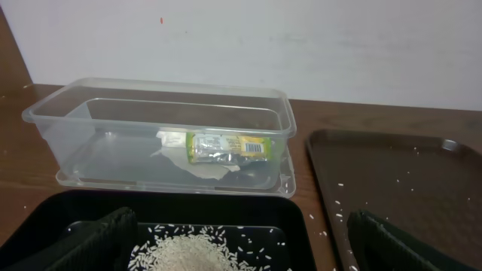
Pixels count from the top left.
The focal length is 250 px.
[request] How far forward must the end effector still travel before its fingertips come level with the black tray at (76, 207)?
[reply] 5.2 inches from the fingertips.
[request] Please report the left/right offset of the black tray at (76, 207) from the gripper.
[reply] Best guess: 7.2 inches to the left.
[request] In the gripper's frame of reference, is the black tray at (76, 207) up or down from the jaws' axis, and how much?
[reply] Shift 4.5 inches down.
